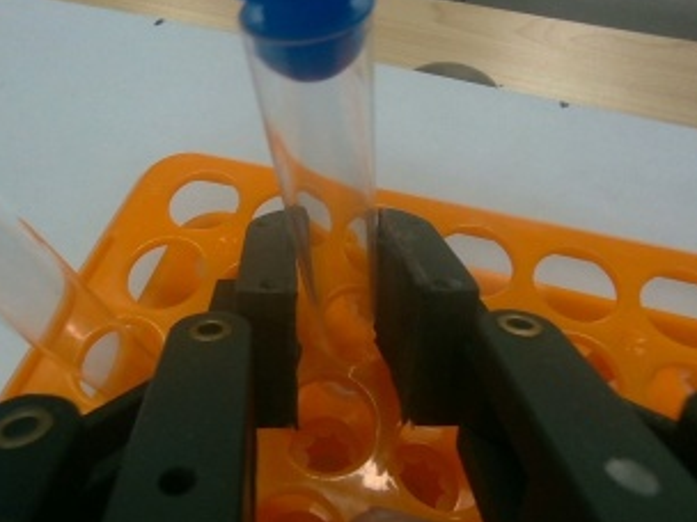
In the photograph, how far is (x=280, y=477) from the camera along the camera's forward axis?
8.1 centimetres

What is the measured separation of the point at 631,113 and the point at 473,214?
0.564ft

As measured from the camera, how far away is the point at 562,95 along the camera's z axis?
25.7 cm

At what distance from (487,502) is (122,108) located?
21.2cm

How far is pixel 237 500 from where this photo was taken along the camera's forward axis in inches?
1.76

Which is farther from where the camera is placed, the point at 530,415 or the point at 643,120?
the point at 643,120

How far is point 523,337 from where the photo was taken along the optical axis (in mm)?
75

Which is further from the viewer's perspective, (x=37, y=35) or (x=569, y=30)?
(x=569, y=30)

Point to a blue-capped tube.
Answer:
(319, 156)

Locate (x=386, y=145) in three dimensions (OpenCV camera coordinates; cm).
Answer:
(1.5, -4.8, 20.7)

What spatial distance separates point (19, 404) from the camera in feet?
0.191

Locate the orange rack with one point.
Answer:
(549,282)

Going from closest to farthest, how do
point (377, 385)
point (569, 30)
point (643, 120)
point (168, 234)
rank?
point (377, 385)
point (168, 234)
point (643, 120)
point (569, 30)

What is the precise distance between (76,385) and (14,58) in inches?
8.58

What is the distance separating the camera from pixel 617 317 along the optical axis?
112 millimetres

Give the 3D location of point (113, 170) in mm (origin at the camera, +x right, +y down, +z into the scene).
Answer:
(-95, -37, 192)

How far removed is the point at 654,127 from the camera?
22.1 centimetres

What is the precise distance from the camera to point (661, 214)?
0.635ft

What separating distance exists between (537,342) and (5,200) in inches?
7.75
